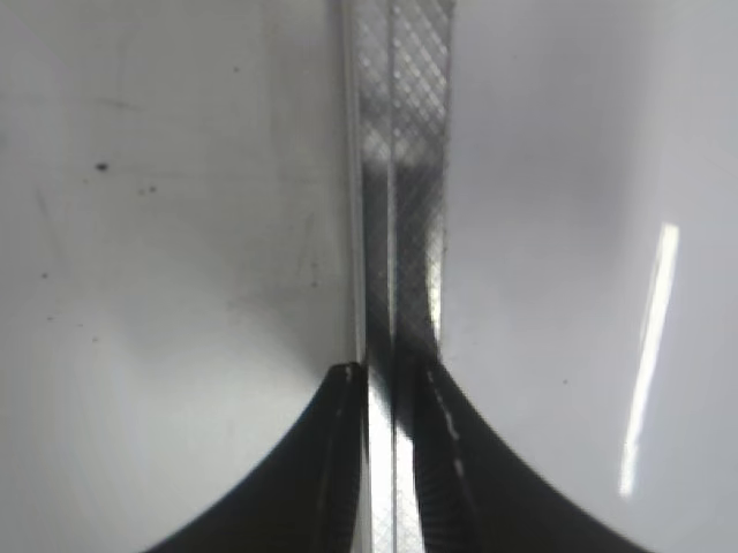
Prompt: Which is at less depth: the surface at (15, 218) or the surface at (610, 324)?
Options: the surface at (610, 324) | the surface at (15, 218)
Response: the surface at (15, 218)

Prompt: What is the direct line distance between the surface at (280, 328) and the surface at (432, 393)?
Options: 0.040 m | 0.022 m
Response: 0.040 m

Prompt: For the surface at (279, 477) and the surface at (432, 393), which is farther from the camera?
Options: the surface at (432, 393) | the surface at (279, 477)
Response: the surface at (432, 393)

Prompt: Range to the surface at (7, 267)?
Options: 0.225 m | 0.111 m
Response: 0.111 m

